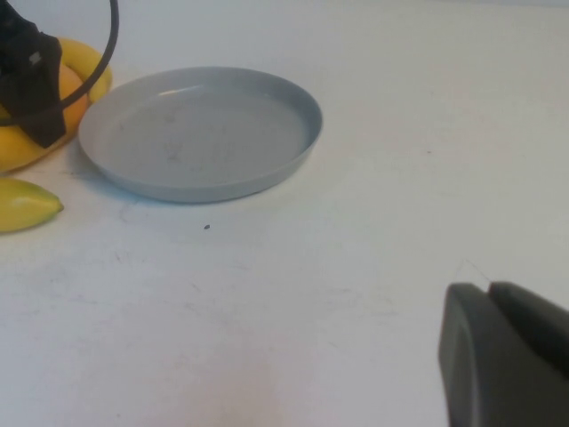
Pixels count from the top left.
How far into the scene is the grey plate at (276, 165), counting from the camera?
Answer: About 42.5 centimeters
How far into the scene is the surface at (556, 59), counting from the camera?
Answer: About 59.7 centimeters
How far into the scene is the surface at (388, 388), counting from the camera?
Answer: About 27.7 centimeters
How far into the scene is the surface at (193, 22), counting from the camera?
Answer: About 66.7 centimeters
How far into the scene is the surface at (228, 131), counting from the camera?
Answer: About 46.5 centimeters
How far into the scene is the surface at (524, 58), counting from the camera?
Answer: About 59.8 centimeters
